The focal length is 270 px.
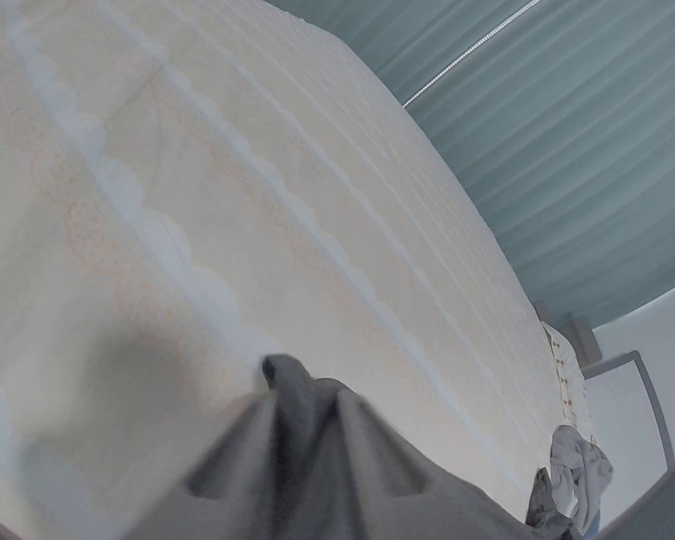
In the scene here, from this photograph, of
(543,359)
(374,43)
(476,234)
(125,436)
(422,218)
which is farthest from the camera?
(374,43)

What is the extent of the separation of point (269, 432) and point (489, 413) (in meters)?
0.25

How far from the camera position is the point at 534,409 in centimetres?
39.2

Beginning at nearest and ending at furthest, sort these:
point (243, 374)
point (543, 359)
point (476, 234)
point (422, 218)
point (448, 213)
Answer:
point (243, 374)
point (422, 218)
point (448, 213)
point (476, 234)
point (543, 359)

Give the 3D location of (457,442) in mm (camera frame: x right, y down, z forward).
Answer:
(89, 125, 170)

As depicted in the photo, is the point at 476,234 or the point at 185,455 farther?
the point at 476,234

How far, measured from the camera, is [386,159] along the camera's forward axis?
0.33 metres

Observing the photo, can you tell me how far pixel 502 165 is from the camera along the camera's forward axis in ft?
3.76

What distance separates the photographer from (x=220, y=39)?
0.18 meters

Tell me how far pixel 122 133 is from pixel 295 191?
0.10 metres

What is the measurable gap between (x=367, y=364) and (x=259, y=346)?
64 millimetres

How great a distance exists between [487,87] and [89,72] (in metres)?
1.42

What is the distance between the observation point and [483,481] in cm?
17.7

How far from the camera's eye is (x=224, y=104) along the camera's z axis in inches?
5.65

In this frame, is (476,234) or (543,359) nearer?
(476,234)

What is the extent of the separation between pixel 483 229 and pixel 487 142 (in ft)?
2.12

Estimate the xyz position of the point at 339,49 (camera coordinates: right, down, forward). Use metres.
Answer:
(0.021, -0.610, 0.614)

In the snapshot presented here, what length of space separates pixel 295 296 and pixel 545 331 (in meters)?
1.48

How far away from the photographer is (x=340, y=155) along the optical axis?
0.763ft

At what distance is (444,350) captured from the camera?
20.9 centimetres

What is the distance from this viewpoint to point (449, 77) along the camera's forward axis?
1.02m

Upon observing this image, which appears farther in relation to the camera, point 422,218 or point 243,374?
point 422,218

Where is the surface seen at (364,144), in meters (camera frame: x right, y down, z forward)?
(0.033, -0.145, 0.296)
